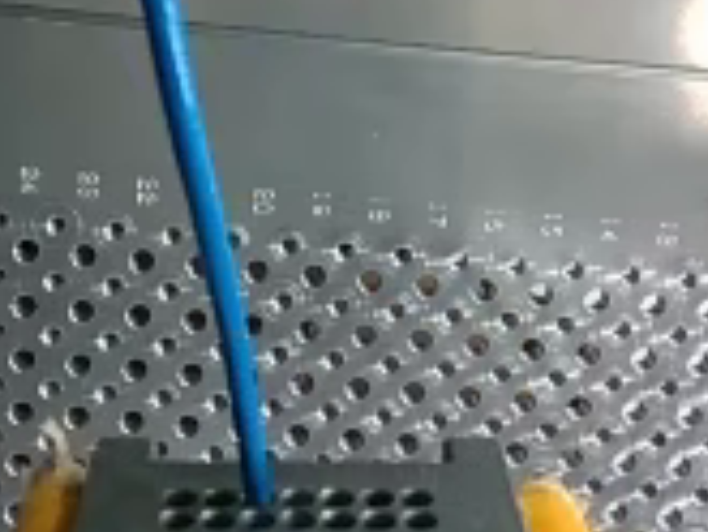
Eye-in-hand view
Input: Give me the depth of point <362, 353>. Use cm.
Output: 45.8 cm or so.
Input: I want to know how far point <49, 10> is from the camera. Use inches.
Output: 16.8 in, roughly.
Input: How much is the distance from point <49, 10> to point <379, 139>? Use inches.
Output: About 4.6 in, straight-line.
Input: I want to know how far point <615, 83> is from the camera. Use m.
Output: Close to 0.439 m.
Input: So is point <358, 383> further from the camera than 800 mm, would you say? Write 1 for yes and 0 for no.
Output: 0
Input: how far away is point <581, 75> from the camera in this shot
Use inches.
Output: That's 17.2 in.
